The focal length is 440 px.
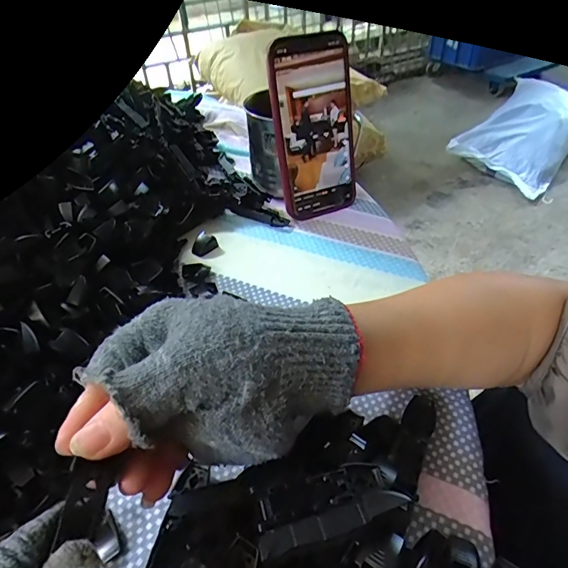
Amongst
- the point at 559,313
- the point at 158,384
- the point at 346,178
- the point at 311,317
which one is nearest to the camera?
the point at 158,384

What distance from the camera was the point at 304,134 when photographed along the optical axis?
0.406 metres

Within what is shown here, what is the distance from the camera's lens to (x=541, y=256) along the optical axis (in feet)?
5.439

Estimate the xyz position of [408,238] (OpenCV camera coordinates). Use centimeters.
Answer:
(49.8, -18.1, 174.3)

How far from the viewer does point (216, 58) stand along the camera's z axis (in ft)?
6.065

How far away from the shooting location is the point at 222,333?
0.190 m

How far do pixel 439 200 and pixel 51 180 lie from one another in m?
1.768

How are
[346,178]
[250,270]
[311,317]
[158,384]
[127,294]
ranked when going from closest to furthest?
1. [158,384]
2. [311,317]
3. [127,294]
4. [250,270]
5. [346,178]

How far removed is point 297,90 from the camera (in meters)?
0.390

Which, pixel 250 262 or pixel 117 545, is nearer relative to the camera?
pixel 117 545

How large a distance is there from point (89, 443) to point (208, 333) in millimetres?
64

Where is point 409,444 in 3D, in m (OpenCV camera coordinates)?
(0.074, 0.095, 0.259)

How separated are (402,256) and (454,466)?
0.625 ft

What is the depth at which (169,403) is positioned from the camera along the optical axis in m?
0.179

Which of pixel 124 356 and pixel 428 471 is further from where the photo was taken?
pixel 428 471

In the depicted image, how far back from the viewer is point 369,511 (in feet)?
0.618

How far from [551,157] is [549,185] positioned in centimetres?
15.0

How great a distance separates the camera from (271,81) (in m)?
0.385

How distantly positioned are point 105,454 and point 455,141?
2.387 m

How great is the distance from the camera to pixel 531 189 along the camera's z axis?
192.2 centimetres

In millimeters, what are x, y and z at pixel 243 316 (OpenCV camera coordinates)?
(-18, 15, 200)

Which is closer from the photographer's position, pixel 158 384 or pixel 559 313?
pixel 158 384

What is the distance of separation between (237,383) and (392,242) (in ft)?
0.873
